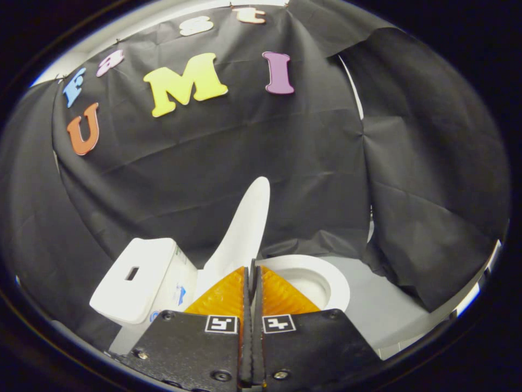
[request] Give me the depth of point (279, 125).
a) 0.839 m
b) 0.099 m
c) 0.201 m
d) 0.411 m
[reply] a
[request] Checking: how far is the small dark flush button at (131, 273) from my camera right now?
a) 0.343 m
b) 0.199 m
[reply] a
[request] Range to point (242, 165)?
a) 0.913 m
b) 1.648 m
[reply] a
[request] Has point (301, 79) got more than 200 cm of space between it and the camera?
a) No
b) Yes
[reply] a
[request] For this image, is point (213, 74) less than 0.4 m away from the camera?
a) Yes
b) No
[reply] b
